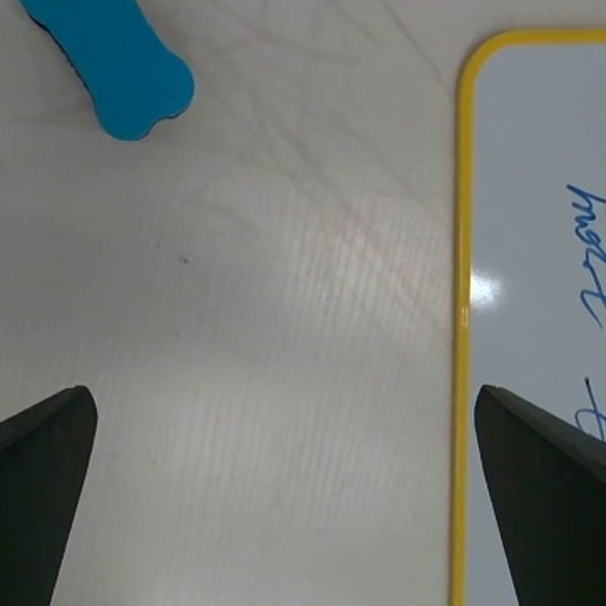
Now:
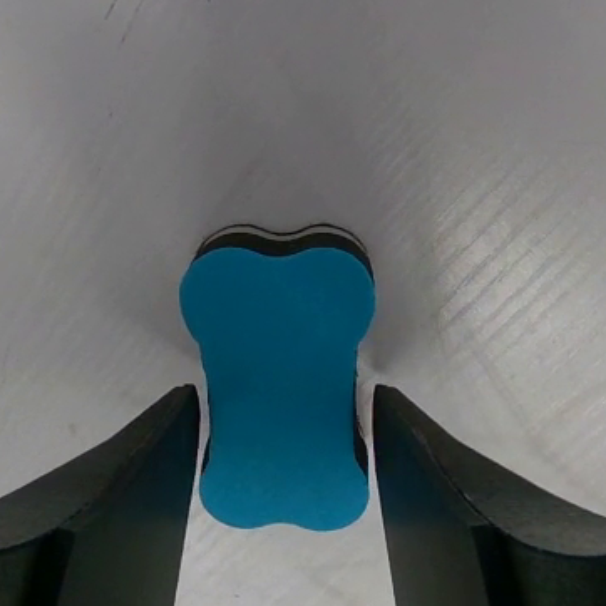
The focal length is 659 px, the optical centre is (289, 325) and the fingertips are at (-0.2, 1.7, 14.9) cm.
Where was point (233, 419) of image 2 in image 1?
[92, 66]
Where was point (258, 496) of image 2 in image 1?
[136, 106]
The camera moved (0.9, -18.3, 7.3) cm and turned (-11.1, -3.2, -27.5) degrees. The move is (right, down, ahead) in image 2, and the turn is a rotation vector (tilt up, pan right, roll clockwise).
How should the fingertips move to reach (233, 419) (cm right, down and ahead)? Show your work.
Match in image 1: (92, 66)
Lens distortion: small
Without the rotation = (92, 66) rotated by (11.1, 3.2, 27.5) degrees = (298, -150)
Shift in y = -150 - 419 = -569 px
Pixels from centre = -150 - 325 = -475 px
Depth = (focal length · move down - pixels from centre · move ahead) / shift = (659 · (-18.3) - (-475) · 7.3) / (-569) = (-12059.7 - (-3467.5)) / (-569) = -8592.2 / (-569) = 15.1 cm
Right of the camera = (x - centre x) · depth / focal length = (233 - 289) · 15.1 / 659 = -1.3 cm
Down from the camera = (y - centre y) · depth / focal length = (419 - 325) · 15.1 / 659 = 2.2 cm
From the fingertips = (right, down, depth) - fingertips = (-1.3, 2.2, 15.1) - (-0.2, 1.7, 14.9) = (-1.1, 0.5, 0.2) cm
Would the fingertips close on that exact spot? yes
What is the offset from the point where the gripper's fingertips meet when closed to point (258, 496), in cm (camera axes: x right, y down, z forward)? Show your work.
Match in image 1: (136, 106)
Lens distortion: small
Without the rotation = (136, 106) rotated by (11.1, 3.2, 27.5) degrees = (320, -84)
Shift in y = -84 - 496 = -580 px
Pixels from centre = -84 - 325 = -409 px
Depth = (focal length · move down - pixels from centre · move ahead) / shift = (659 · (-18.3) - (-409) · 7.3) / (-580) = (-12059.7 - (-2985.7)) / (-580) = -9074 / (-580) = 15.6 cm
Right of the camera = (x - centre x) · depth / focal length = (258 - 289) · 15.6 / 659 = -0.7 cm
Down from the camera = (y - centre y) · depth / focal length = (496 - 325) · 15.6 / 659 = 4.0 cm
From the fingertips = (right, down, depth) - fingertips = (-0.7, 4.0, 15.6) - (-0.2, 1.7, 14.9) = (-0.5, 2.3, 0.7) cm
Would the fingertips close on that exact spot? no
